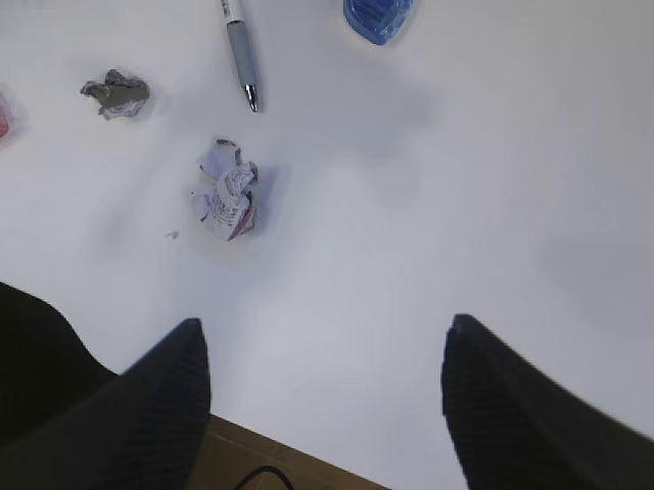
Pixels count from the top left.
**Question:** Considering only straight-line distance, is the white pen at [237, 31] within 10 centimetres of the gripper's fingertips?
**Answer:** No

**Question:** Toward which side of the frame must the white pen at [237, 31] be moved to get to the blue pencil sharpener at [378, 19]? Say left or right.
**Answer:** Right

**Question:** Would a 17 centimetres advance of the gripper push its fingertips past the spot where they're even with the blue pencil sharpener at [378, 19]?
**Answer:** No

